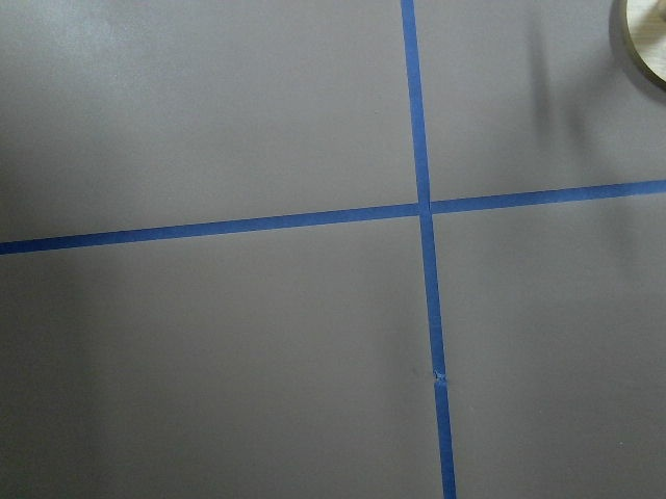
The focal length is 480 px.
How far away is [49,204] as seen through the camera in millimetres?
399

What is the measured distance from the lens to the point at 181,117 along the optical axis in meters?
0.389

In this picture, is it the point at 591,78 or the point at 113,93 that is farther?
the point at 113,93

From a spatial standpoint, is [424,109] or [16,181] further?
[16,181]

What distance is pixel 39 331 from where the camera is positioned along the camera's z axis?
1.320 ft

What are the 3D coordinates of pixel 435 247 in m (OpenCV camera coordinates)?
(0.079, -0.003, 0.376)

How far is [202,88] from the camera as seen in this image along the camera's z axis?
1.269 ft

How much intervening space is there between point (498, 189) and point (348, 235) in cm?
12.1

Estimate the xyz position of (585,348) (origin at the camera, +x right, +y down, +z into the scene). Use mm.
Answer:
(192, 74, 369)

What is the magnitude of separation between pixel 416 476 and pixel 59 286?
0.328 metres

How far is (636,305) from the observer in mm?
365

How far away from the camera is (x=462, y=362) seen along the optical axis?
37.6 cm

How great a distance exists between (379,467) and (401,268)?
0.159 metres

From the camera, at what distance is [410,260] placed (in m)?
0.377

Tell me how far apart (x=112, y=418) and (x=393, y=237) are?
274 mm

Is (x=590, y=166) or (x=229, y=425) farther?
(x=229, y=425)

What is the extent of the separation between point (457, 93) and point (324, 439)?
291mm

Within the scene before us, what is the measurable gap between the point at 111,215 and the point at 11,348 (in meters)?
0.143

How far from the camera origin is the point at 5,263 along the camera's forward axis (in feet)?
1.323

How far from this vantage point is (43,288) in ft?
1.316

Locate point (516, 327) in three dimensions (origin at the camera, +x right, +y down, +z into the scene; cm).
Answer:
(14.1, 5.8, 37.2)
